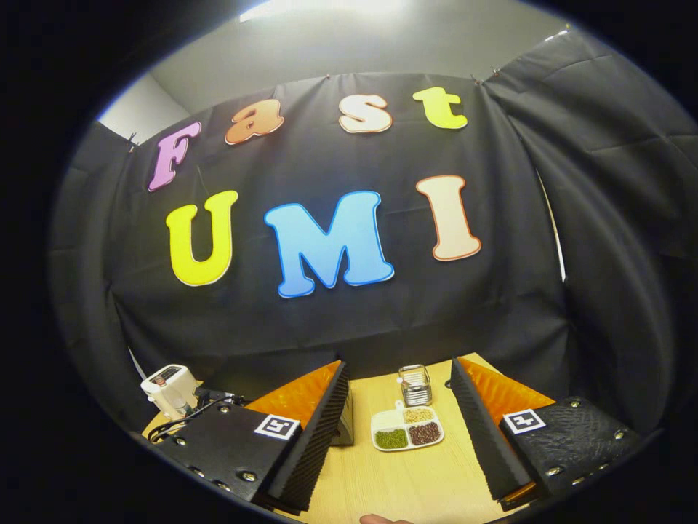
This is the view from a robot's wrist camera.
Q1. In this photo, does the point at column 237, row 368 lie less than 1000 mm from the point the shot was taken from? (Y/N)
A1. Y

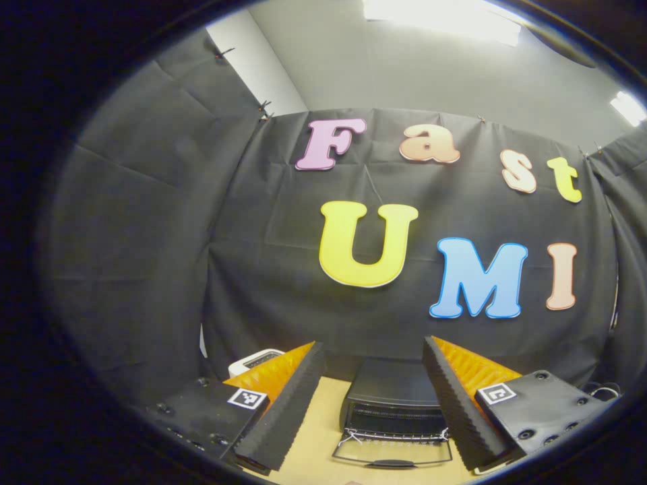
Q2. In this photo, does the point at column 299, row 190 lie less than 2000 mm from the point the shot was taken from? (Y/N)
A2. Y

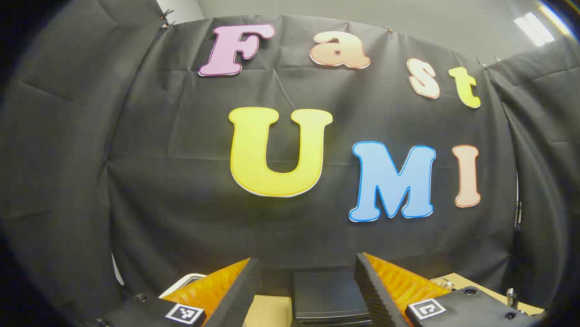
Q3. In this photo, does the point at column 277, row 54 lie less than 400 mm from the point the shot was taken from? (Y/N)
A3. N

